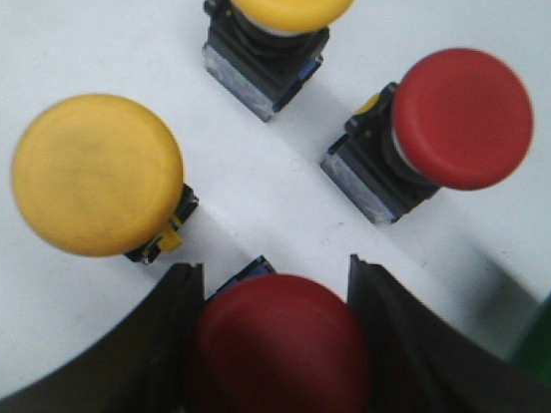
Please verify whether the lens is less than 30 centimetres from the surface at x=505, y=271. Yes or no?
Yes.
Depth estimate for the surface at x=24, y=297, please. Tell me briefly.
The distance between the lens and the surface at x=24, y=297 is 17.6 centimetres.
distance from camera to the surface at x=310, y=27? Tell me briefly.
The distance between the lens and the surface at x=310, y=27 is 12.7 centimetres.
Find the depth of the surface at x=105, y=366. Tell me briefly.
In this image, the depth of the surface at x=105, y=366 is roughly 7.7 centimetres.
